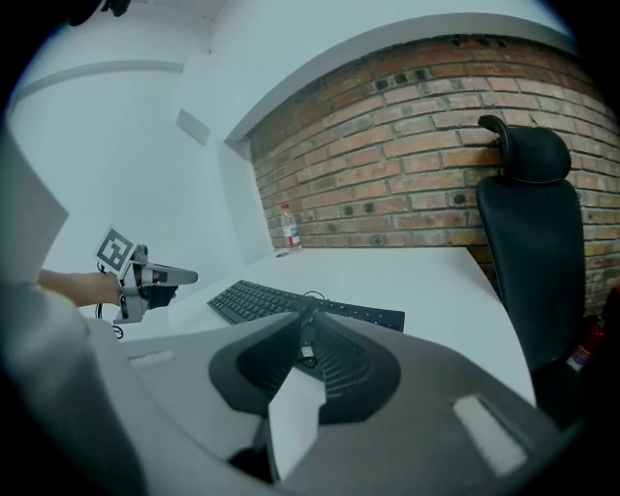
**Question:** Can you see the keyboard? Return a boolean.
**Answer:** True

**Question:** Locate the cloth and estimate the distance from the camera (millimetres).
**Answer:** This photo doesn't show any cloth.

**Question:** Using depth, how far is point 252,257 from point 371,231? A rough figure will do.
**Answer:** About 621 millimetres, straight-line.

